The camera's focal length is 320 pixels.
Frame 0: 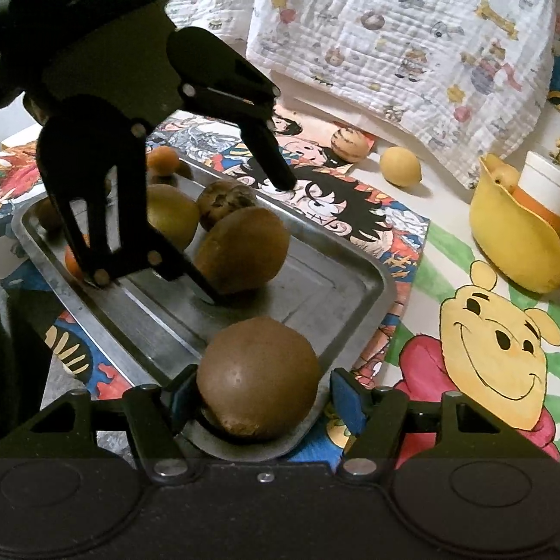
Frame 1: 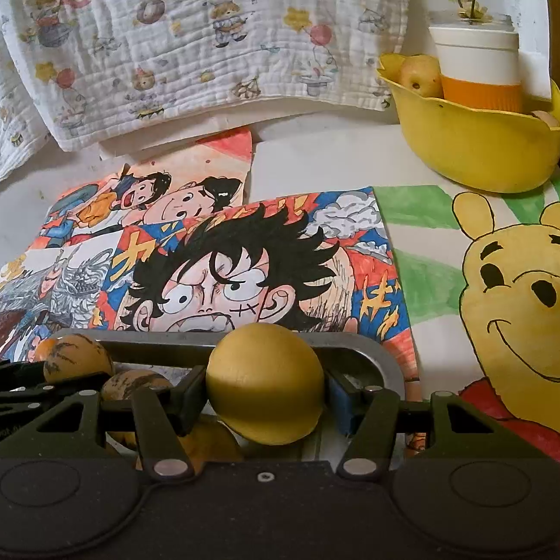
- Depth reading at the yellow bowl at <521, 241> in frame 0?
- The estimated depth of the yellow bowl at <521, 241> in frame 0 from the camera is 269 mm.
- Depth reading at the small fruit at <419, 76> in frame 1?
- The z-distance from the camera to the small fruit at <419, 76> in frame 1 is 229 mm.
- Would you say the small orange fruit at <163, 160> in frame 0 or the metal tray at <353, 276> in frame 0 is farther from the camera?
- In terms of distance to the camera, between the small orange fruit at <163, 160> in frame 0 and the metal tray at <353, 276> in frame 0 the larger belongs to the small orange fruit.
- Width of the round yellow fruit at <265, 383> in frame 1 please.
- For the round yellow fruit at <265, 383> in frame 1, the width is 48 mm.
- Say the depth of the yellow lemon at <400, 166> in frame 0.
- Relative to the camera, the yellow lemon at <400, 166> in frame 0 sits at a depth of 389 mm.
